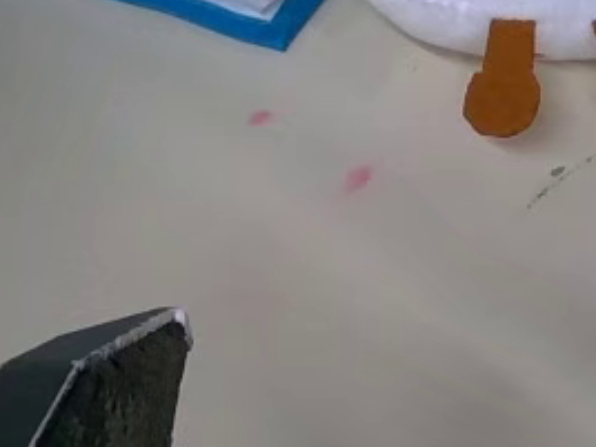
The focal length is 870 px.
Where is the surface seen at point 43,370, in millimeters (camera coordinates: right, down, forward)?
(-21, 12, 74)

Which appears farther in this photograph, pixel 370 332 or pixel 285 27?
pixel 285 27

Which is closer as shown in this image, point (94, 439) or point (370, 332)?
point (94, 439)

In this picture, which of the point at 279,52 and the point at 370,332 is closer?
the point at 370,332

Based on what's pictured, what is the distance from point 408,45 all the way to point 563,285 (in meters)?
0.091

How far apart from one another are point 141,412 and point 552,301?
125 millimetres

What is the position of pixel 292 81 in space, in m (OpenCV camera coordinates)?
(-0.001, -0.039, 0.243)

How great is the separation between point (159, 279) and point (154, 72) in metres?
0.072

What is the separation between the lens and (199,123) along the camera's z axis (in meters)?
0.236

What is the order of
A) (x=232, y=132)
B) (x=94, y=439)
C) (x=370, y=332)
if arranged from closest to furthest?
(x=94, y=439), (x=370, y=332), (x=232, y=132)

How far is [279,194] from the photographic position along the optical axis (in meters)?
0.217

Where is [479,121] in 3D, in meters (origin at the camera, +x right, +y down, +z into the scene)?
(0.047, -0.026, 0.224)

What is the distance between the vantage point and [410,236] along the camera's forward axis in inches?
8.06

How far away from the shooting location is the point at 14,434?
0.219ft

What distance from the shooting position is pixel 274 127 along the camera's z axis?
0.761ft

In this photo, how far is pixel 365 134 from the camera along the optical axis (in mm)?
227

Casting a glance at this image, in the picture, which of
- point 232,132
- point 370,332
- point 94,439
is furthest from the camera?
point 232,132

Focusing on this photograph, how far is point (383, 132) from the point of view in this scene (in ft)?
0.745

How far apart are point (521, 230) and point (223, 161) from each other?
0.077 m

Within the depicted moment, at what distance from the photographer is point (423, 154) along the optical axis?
0.726 ft

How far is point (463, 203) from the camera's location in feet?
0.688

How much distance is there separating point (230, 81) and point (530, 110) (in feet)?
0.268

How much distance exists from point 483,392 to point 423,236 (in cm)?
4.3
